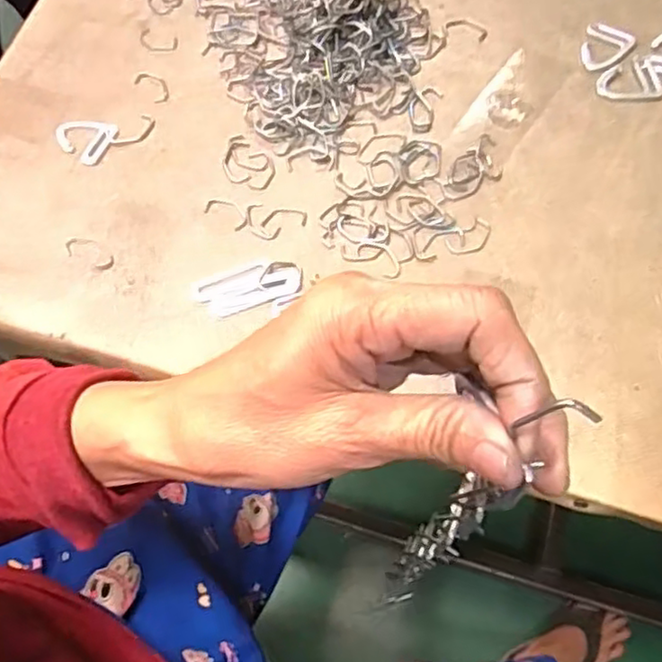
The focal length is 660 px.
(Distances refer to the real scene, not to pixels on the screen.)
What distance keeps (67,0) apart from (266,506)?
46.1cm

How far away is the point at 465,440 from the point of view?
0.582ft

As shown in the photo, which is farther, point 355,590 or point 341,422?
point 355,590

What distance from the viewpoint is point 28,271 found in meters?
0.445

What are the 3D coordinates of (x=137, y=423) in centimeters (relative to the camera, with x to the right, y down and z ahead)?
(-6.3, 3.0, 21.5)

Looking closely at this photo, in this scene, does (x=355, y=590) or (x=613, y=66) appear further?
(x=355, y=590)

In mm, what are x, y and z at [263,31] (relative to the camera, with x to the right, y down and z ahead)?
(-52, -233, 512)

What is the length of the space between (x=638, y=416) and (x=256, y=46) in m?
0.378

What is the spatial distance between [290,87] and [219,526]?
0.355 m

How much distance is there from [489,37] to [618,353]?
267 millimetres

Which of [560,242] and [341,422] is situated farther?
[560,242]

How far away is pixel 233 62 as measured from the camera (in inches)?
19.74

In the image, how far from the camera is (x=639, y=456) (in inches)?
14.64

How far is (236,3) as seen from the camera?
529mm

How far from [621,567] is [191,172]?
868mm

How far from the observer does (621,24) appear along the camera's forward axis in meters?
0.500

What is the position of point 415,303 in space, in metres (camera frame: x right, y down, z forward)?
(0.023, -0.007, 0.176)

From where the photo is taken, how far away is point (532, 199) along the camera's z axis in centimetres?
44.1

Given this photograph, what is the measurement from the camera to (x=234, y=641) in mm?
456

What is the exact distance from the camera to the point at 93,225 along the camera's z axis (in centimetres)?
45.2

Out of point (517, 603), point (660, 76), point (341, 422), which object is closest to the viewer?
point (341, 422)

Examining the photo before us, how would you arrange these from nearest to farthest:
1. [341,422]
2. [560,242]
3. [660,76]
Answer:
[341,422] < [560,242] < [660,76]

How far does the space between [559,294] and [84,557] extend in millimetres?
352
